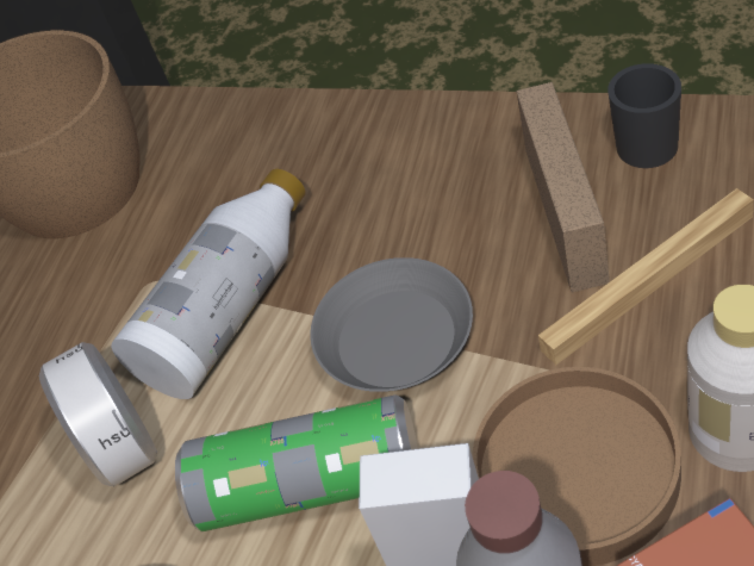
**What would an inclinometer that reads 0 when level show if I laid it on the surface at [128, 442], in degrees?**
~74 deg

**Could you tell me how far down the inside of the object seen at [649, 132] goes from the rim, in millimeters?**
~53 millimetres

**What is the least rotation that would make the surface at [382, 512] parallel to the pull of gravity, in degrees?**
~0 deg

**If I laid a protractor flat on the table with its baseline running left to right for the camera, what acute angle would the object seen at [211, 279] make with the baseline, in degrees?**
~62 deg

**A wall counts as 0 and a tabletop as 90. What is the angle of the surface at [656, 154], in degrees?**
~3 deg

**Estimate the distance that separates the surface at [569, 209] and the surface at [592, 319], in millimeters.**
~70 millimetres

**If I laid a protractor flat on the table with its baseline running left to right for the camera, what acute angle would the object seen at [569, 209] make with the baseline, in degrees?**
~82 deg

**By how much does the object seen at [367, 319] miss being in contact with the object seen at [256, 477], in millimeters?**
~12 millimetres

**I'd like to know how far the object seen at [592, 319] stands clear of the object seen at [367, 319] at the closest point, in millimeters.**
~41 millimetres

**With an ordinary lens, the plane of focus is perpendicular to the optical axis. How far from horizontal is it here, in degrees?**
~41 deg

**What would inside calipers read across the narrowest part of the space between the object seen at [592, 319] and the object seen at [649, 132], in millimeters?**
~60 millimetres

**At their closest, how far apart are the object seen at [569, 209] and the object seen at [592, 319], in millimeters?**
~9 millimetres

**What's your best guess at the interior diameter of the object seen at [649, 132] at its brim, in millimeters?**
~40 millimetres

